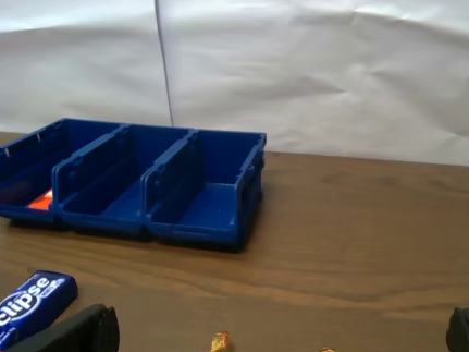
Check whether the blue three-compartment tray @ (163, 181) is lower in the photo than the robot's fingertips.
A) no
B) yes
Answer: A) no
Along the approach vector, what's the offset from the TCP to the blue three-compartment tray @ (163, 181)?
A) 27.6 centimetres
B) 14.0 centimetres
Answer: A) 27.6 centimetres
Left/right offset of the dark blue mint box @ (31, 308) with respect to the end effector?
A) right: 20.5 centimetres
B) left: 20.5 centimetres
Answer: B) left: 20.5 centimetres
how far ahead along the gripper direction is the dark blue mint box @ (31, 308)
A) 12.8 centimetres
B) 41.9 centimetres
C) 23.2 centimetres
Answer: A) 12.8 centimetres
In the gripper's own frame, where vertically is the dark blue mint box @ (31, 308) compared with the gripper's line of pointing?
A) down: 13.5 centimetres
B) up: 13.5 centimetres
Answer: A) down: 13.5 centimetres
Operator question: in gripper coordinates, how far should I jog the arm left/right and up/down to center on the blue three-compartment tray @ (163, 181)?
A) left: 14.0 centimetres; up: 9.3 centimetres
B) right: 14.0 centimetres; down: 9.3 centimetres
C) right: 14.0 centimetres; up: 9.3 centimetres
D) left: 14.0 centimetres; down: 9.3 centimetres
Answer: D) left: 14.0 centimetres; down: 9.3 centimetres
